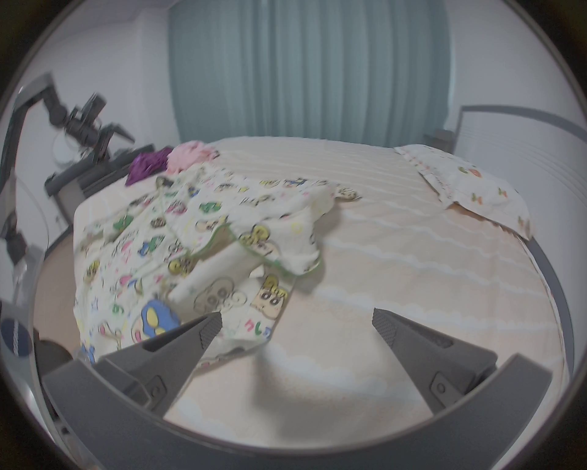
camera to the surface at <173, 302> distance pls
0.12 m
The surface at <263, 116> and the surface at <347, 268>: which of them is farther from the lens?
The surface at <263, 116>
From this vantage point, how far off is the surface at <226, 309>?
0.13 m
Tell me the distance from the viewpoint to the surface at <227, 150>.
0.77 m
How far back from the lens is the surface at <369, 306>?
0.14 m
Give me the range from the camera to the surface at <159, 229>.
0.22 m
